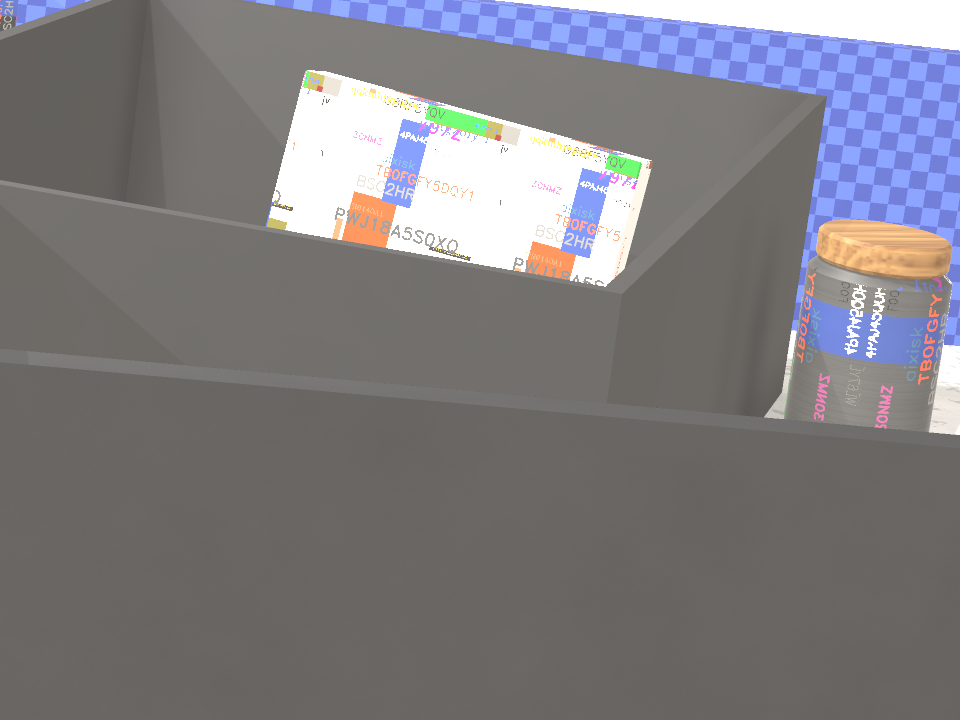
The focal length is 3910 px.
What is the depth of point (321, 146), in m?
2.012
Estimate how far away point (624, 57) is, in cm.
251.5
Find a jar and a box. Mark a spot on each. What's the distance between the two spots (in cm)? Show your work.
Jar: pixel (871, 327), depth ≈ 189.1 cm
Box: pixel (454, 184), depth ≈ 200.0 cm
Difference in the image plane ≈ 21.6 cm
Depth difference = 200.0 - 189.1 = 10.9 cm
Straight-line distance = √(difference in the image plane² + depth difference²) = √(21.6² + 10.9²) = 24.2 cm
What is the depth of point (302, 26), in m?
2.209
